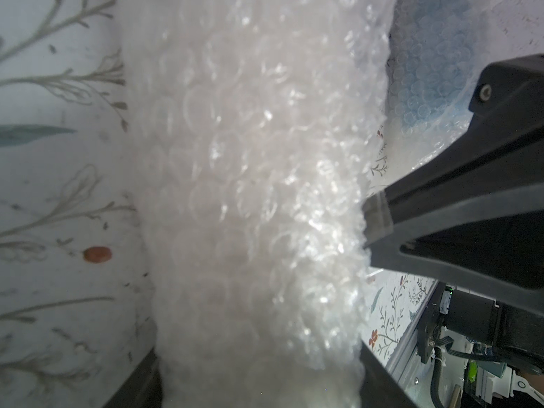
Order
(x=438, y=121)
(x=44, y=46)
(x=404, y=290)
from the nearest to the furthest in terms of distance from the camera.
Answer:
1. (x=44, y=46)
2. (x=438, y=121)
3. (x=404, y=290)

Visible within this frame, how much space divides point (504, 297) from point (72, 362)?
14.1 centimetres

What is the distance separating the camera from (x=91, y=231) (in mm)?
73

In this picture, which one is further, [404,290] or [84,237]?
[404,290]

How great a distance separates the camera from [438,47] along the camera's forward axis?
7.12 inches

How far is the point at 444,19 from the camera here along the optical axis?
0.586 feet

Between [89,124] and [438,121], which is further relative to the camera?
[438,121]

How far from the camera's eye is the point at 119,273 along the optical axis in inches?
3.10

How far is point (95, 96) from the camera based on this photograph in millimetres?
71

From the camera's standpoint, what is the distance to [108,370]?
7.9cm

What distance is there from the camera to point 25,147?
0.205ft

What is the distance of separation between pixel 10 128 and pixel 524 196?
14.0cm

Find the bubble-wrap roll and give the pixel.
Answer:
(253, 214)

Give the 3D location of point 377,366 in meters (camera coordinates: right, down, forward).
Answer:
(0.029, 0.041, 0.065)

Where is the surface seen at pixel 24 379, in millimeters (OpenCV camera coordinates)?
(-72, 48, 66)

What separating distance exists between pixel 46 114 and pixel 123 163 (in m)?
0.022

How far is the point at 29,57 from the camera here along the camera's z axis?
6.1 centimetres
